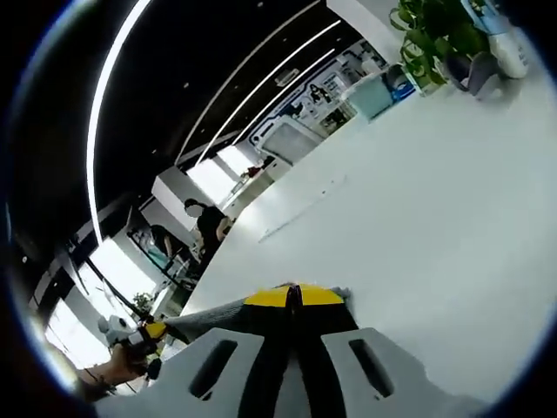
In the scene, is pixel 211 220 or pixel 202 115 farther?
pixel 202 115

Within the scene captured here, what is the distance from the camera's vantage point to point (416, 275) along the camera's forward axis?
0.408 feet

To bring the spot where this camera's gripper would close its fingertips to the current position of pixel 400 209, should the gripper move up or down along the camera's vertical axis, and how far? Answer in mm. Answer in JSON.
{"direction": "up", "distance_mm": 47}

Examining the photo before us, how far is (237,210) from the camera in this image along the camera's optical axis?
3424 mm

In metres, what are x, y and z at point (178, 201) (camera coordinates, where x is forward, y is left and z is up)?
(3.876, 2.663, 0.026)

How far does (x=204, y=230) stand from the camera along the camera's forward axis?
2192 mm

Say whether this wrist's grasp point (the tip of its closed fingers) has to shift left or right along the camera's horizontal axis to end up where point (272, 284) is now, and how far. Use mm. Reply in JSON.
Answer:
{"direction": "left", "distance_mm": 39}

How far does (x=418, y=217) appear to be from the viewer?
168 mm

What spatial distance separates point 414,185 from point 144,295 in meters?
3.53

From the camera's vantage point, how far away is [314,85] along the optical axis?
16.275 feet

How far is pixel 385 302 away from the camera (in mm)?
130

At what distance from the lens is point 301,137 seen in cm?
108.8

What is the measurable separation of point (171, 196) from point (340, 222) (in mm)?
4650

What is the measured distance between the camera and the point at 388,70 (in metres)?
0.45

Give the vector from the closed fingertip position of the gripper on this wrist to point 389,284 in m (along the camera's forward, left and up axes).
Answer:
(0.014, -0.083, -0.021)

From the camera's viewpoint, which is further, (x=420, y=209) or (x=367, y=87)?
(x=367, y=87)

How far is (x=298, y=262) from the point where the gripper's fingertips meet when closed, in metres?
0.16

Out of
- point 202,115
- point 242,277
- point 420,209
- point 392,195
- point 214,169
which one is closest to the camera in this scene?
point 420,209

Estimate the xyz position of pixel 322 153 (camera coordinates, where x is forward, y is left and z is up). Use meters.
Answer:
(0.717, -0.134, 0.198)

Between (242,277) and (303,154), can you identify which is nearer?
(242,277)

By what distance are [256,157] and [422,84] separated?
5461mm

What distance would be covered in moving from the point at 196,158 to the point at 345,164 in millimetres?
5569

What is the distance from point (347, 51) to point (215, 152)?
5435mm

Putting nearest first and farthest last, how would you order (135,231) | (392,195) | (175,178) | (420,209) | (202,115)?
(420,209) < (392,195) < (135,231) < (202,115) < (175,178)

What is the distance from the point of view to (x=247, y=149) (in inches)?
213.82

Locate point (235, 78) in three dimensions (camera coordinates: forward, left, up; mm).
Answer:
(3373, 1224, 2823)

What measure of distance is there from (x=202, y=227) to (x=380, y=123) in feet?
7.62
